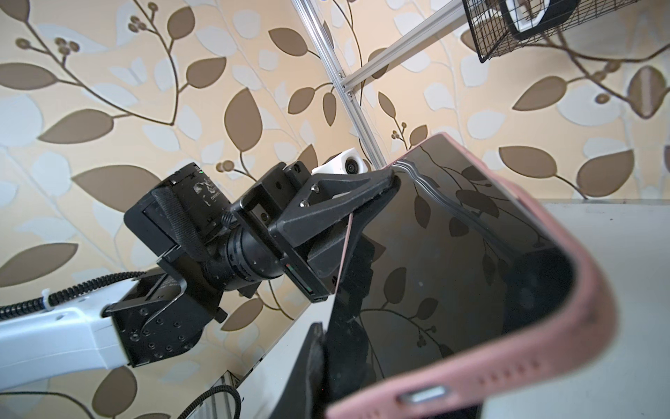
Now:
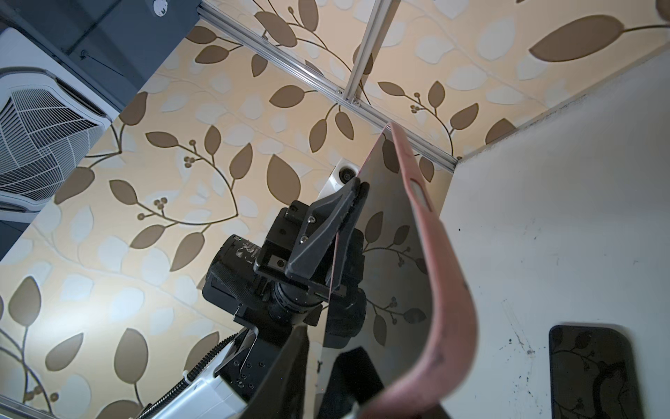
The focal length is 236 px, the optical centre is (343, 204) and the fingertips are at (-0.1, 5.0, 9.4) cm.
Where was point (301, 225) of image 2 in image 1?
[301, 189]
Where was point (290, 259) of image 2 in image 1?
[282, 217]
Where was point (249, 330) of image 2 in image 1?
[169, 278]
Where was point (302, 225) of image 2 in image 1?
[301, 189]
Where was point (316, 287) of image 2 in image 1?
[294, 260]
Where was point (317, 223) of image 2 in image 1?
[322, 195]
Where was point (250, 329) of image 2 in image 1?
[173, 278]
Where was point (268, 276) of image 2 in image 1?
[242, 226]
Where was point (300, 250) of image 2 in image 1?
[300, 212]
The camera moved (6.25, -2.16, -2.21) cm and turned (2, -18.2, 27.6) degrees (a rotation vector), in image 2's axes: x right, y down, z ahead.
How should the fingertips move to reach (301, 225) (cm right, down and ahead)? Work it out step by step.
In image 1: (301, 189)
Lens distortion: small
Without the rotation = (301, 189) rotated by (-2, 18.2, -27.6) degrees = (374, 200)
Disparity in x = 374 - 301 = 73 px
Pixels from centre = 374 - 343 = 31 px
Depth = (focal length × move right - pixels from centre × move ahead) / disparity = (236 × 6.25 - 31 × (-2.21)) / 73 = (1475 - (-68.51)) / 73 = 1543.51 / 73 = 21.1 cm
Right of the camera = (x - centre x) × depth / focal length = (301 - 343) × 21.1 / 236 = -3.8 cm
Down from the camera = (y - centre y) × depth / focal length = (225 - 204) × 21.1 / 236 = 1.9 cm
Offset = (right, down, depth) - fingertips = (-3.8, 1.9, 21.1) - (-0.1, 5.0, 9.4) = (-3.7, -3.1, 11.7) cm
Would the fingertips close on that exact spot? no
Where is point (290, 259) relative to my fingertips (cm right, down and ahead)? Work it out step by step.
In image 1: (282, 217)
Lens distortion: small
Without the rotation = (282, 217) rotated by (-2, 18.2, -27.6) degrees = (370, 233)
Disparity in x = 370 - 290 = 80 px
Pixels from centre = 370 - 343 = 27 px
Depth = (focal length × move right - pixels from centre × move ahead) / disparity = (236 × 6.25 - 27 × (-2.21)) / 80 = (1475 - (-59.67)) / 80 = 1534.67 / 80 = 19.2 cm
Right of the camera ≈ -4.3 cm
Down from the camera ≈ 4.2 cm
Offset = (right, down, depth) - fingertips = (-4.3, 4.2, 19.2) - (-0.1, 5.0, 9.4) = (-4.2, -0.8, 9.8) cm
Would the fingertips close on that exact spot? no
